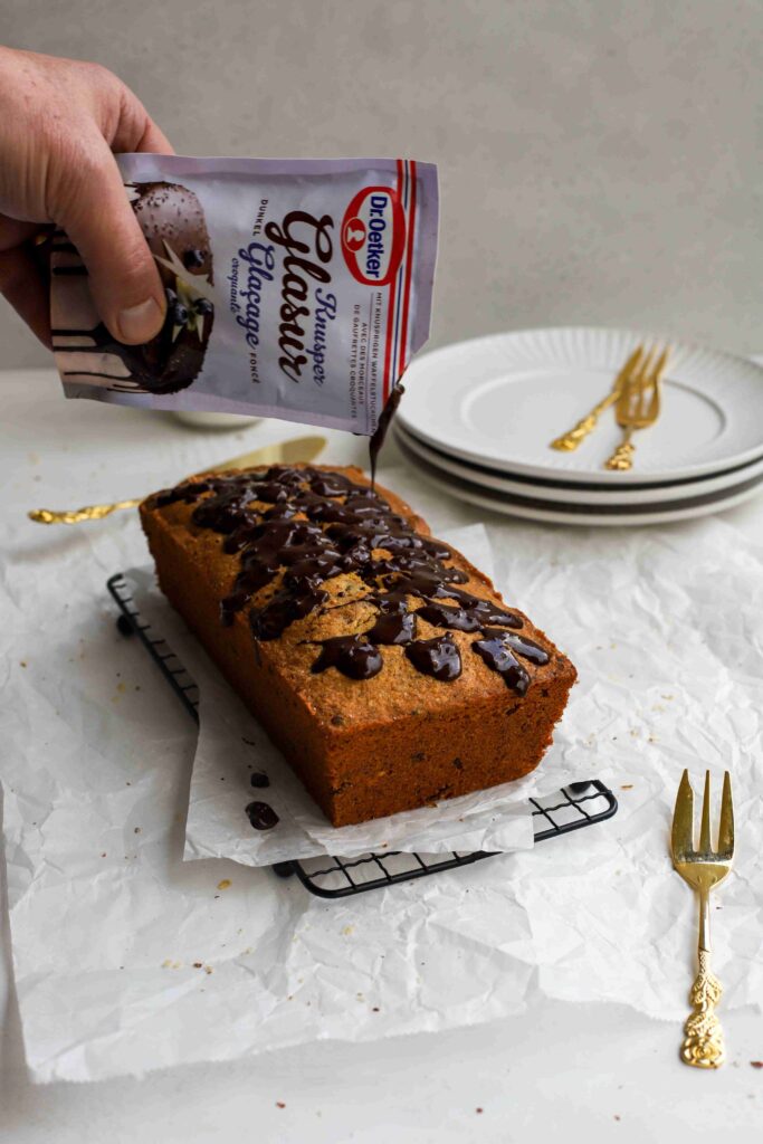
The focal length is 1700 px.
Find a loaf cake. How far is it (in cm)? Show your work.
Pixel: (356, 637)
Edges: (169, 489), (532, 768)
Apparent size = sqrt((532 - 169)^2 + (768 - 489)^2) = 458 px
Actual size ≈ 17.4 cm
Distance from the camera = focal length * actual size / apparent size = 1700 * 17.4 / 458 = 64.6 cm
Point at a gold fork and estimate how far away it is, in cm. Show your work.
Pixel: (703, 884)
Edges: (703, 1066), (707, 771)
Apparent size = sqrt((707 - 703)^2 + (1066 - 771)^2) = 295 px
Actual size ≈ 10.7 cm
Distance from the camera = focal length * actual size / apparent size = 1700 * 10.7 / 295 = 61.7 cm
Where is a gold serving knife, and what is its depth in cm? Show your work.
Pixel: (241, 461)
Edges: (38, 523), (324, 440)
Apparent size = sqrt((324 - 38)^2 + (523 - 440)^2) = 298 px
Actual size ≈ 15.2 cm
Distance from the camera = focal length * actual size / apparent size = 1700 * 15.2 / 298 = 86.7 cm
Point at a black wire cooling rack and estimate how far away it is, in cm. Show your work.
Pixel: (384, 864)
Edges: (116, 623), (576, 829)
Apparent size = sqrt((576 - 116)^2 + (829 - 623)^2) = 504 px
Actual size ≈ 19.0 cm
Distance from the camera = focal length * actual size / apparent size = 1700 * 19.0 / 504 = 64.1 cm
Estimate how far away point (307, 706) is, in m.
0.616
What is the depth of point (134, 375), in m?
0.664
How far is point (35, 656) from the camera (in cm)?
74.5
